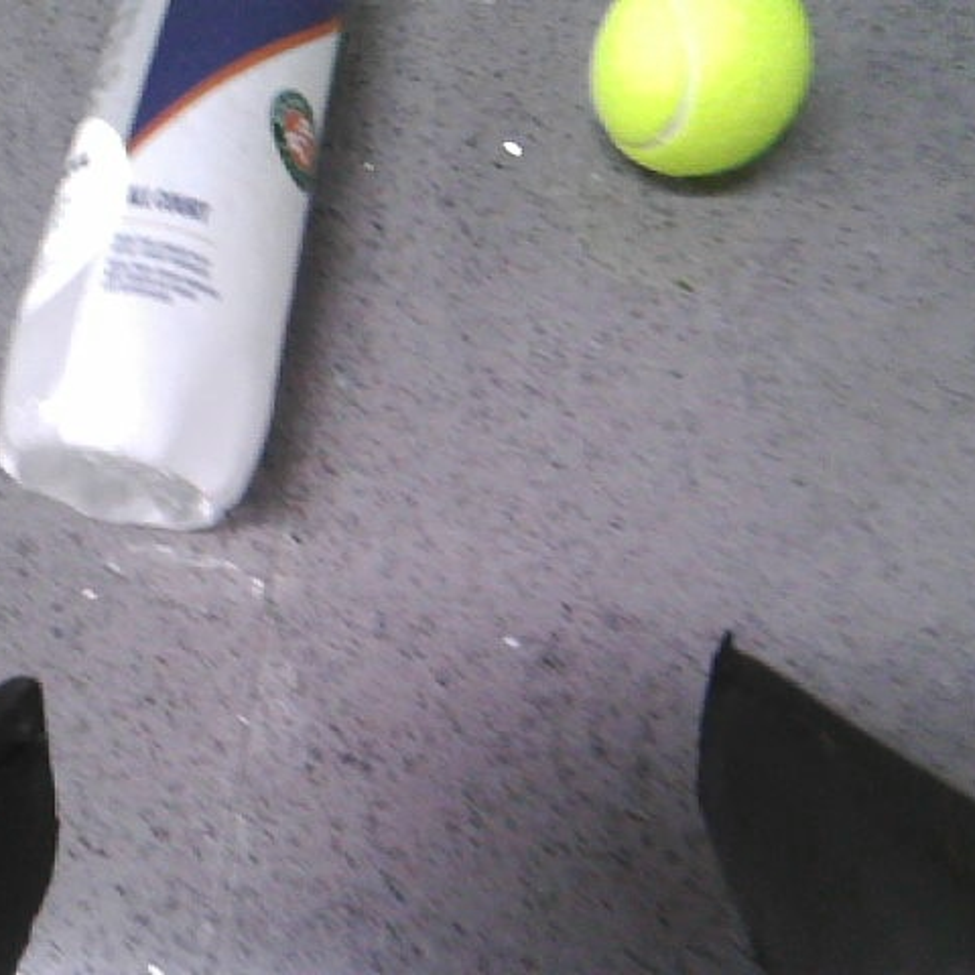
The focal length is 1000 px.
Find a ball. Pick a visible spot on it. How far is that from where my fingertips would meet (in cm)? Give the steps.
Where the fingertips would meet: at (382, 738), depth ≈ 11.7 cm
Ball: at (699, 82), depth ≈ 30.1 cm
Ahead = object depth − fingertip depth = 30.1 − 11.7 = 18.4 cm
Right of the fingertips ≈ 9.9 cm
Down from the fingertips ≈ -14.6 cm
Straight-line distance = √(ahead² + right² + down²) = √(18.4² + 9.9² + (-14.6)²) = 25.5 cm
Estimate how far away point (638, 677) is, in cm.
28.0
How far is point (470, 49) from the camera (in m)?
0.38
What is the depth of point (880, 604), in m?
0.28
